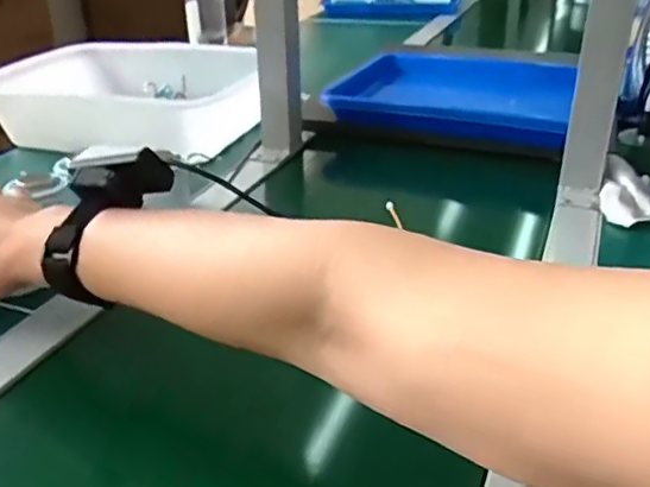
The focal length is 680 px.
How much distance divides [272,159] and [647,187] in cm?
38.9

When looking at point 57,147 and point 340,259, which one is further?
point 57,147

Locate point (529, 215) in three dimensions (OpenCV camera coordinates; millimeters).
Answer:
(231, -32, 778)

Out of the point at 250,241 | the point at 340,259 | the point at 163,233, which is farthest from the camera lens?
the point at 163,233

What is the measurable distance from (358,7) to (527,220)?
3.174ft

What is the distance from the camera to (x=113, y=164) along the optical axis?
413mm

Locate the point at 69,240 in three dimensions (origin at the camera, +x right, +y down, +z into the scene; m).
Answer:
(-0.152, -0.002, 0.394)

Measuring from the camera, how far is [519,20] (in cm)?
274.5

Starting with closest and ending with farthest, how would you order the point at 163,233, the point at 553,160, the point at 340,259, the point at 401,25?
1. the point at 340,259
2. the point at 163,233
3. the point at 553,160
4. the point at 401,25

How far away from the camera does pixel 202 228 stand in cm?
35.2

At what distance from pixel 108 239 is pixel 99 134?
0.474 metres

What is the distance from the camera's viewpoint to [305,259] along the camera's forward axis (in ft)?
1.013

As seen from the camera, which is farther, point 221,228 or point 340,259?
point 221,228

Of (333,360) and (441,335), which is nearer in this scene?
(441,335)

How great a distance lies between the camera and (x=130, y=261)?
0.371m

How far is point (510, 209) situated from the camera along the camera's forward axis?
78.0cm

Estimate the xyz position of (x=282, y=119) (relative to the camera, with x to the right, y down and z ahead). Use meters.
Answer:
(-0.050, -0.144, 0.785)

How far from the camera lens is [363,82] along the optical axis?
1.017 metres

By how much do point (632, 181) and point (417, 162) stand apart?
252mm

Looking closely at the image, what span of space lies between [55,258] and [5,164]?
0.526 m

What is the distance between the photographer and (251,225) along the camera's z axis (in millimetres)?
337

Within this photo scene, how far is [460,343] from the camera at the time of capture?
10.07 inches

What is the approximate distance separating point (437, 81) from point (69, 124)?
0.495 meters
